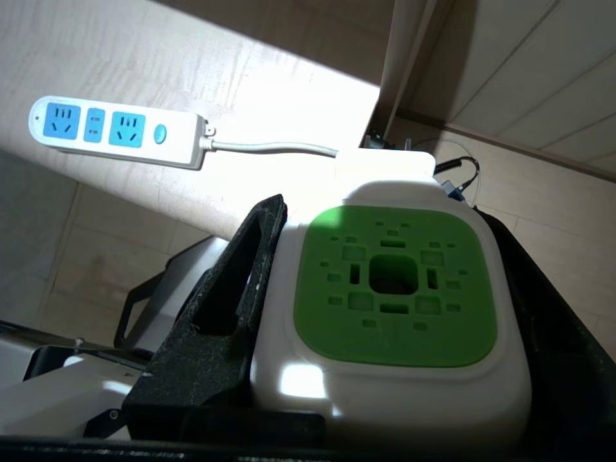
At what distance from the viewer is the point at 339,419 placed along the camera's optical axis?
0.215ft

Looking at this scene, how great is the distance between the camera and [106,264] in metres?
1.243

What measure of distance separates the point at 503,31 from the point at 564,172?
2.167 ft

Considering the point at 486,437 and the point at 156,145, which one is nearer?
the point at 486,437

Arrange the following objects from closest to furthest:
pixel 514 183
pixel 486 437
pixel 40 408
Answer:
pixel 486 437 → pixel 40 408 → pixel 514 183

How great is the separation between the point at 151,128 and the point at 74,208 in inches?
38.63

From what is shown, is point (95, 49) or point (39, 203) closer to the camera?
point (95, 49)

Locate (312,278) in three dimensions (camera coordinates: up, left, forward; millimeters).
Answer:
(-9, -1, 79)

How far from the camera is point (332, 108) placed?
429 millimetres

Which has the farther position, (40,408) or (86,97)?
(86,97)

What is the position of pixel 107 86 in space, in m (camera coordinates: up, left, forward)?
(0.153, 0.211, 0.464)

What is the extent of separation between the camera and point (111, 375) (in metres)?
0.447

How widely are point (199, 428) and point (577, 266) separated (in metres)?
1.273

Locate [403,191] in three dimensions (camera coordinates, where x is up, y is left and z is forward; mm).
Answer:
(10, -24, 101)

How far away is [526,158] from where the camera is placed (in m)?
1.117

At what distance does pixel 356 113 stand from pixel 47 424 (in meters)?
0.382

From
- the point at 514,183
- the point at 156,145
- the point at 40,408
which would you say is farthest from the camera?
the point at 514,183

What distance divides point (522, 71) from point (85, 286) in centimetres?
122.5

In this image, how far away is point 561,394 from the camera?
64 millimetres

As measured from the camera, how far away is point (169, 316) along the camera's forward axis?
0.957 m

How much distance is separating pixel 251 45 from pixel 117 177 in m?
0.198

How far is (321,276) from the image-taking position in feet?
0.259

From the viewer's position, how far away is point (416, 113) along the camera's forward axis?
43.41 inches
